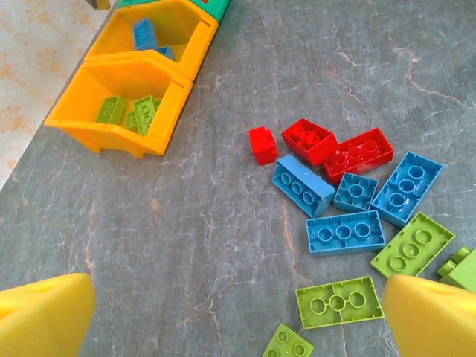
<question>Of the red lego near (x=309, y=140) and the clamped lime brick near (x=458, y=271), how many sit further right in the photo than the clamped lime brick near (x=458, y=271): one or none?</question>
<answer>None</answer>
<question>Which way, right or left, would the clamped lime brick near (x=458, y=271) travel in the picture if someone kicked it straight away from the red lego near (x=309, y=140)?</question>
<answer>Right</answer>
<question>If the image were displayed upside down on a monitor, which of the clamped lime brick near (x=458, y=271) or the red lego near (x=309, y=140) would a viewer see further down the screen?</question>
<answer>The red lego</answer>
<question>With a dark bar growing down from the image's top, would the lime green lego near (x=346, y=301) stay uncovered longer than the red lego near (x=309, y=140)?</question>
<answer>Yes</answer>
<question>Should someone behind the camera, looking the same way, grab the lime green lego near (x=346, y=301) with their left or right hand if they want to reach across their body?</question>
<answer>Left</answer>
